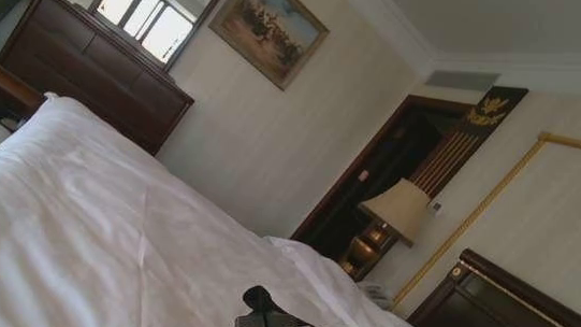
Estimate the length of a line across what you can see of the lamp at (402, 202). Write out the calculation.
Real size ~ 30.5 cm
Endpoints: (386, 223), (415, 186)
Apparent size = sqrt((415 - 386)**2 + (223 - 186)**2) = 47 px
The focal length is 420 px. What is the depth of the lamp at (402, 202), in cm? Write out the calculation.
Distance = focal length * real size / apparent size = 420 * 30.5 / 47 = 272.6 cm
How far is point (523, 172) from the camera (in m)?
2.422
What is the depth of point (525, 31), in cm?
265.9
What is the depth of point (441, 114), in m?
3.365
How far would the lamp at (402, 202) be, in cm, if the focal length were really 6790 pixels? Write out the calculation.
Distance = focal length * real size / apparent size = 6790 * 30.5 / 47 = 4406.3 cm
